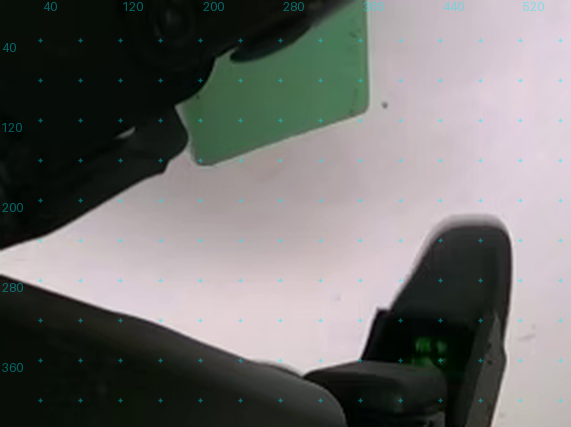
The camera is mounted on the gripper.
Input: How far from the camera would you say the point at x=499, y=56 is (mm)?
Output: 305mm
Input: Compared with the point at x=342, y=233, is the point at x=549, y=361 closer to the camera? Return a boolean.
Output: false
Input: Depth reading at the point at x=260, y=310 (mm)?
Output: 381mm
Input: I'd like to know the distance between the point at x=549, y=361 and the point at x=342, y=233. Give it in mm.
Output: 236mm
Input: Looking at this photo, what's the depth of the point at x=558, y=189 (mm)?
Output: 387mm
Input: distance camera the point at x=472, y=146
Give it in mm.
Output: 341mm
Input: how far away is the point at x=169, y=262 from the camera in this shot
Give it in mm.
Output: 330mm
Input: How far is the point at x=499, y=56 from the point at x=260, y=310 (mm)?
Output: 150mm
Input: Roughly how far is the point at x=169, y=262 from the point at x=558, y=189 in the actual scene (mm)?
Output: 177mm
